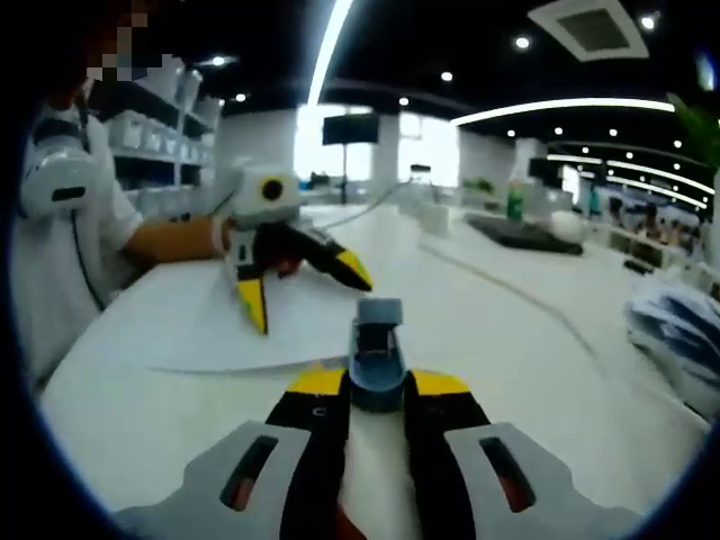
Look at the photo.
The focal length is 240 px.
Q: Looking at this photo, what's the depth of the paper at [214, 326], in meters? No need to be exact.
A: 0.16 meters
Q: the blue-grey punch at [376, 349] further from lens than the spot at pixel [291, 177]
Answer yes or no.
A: No
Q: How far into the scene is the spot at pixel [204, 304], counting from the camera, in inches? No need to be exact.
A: 8 inches
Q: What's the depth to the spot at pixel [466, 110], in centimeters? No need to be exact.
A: 394 centimeters
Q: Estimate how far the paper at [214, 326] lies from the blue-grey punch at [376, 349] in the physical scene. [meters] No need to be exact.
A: 0.14 meters
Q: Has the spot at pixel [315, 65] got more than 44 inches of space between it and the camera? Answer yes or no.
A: Yes
